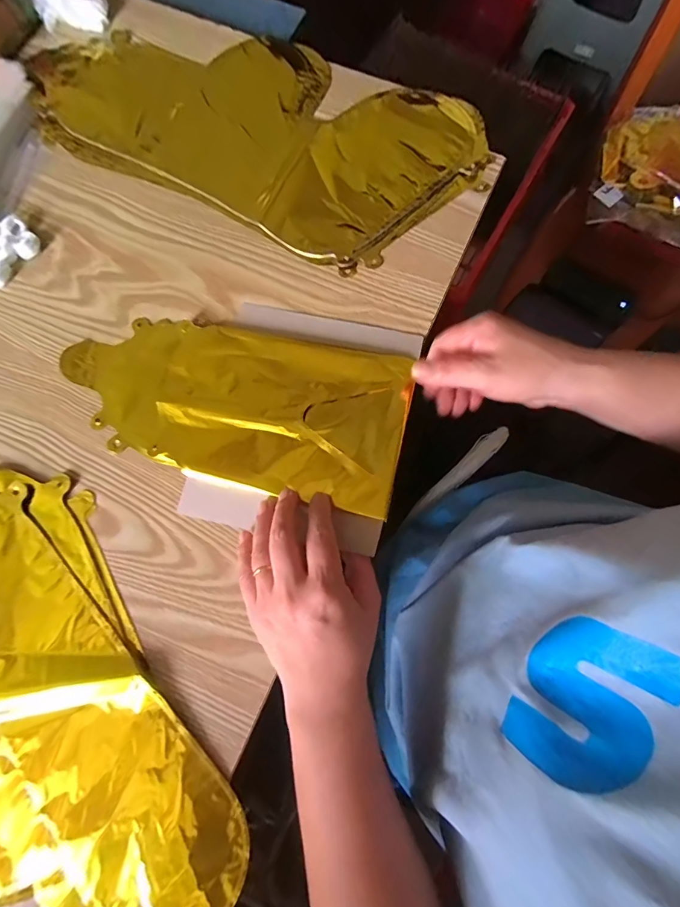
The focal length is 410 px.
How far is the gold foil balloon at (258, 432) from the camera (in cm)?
34.4
